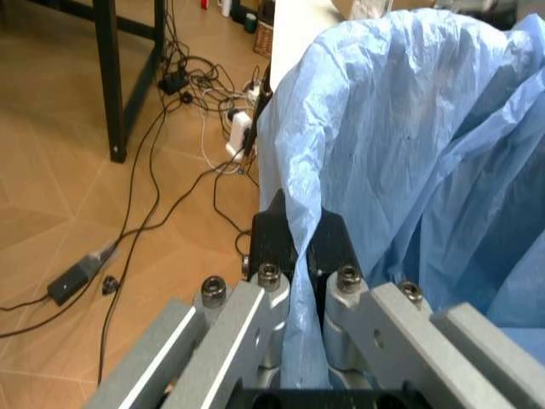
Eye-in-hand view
### From pixel (54,254), how far is pixel (37,17) (meters)?
1.26

### depth from camera for pixel (203,149)
I need it in meters.
1.35

### Camera-to-pixel (54,254) range (meters)?
0.89

